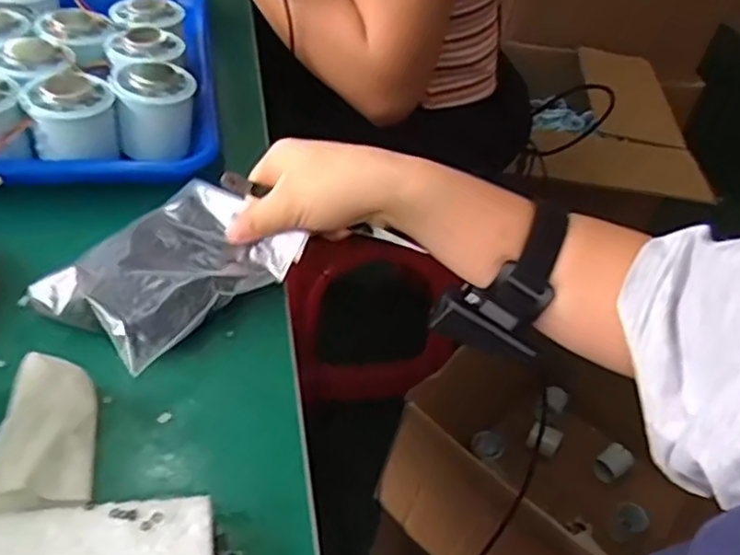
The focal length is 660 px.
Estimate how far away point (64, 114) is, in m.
0.42
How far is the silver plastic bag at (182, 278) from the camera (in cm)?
38.5
